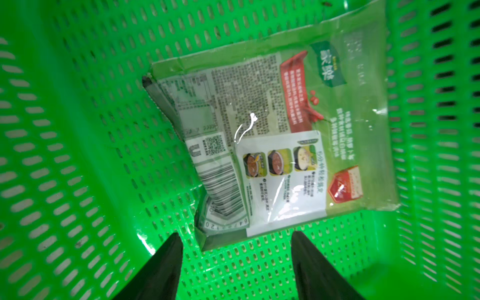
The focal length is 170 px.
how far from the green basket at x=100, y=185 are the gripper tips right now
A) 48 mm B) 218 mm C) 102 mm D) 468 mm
C
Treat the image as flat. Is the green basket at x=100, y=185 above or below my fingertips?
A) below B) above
B
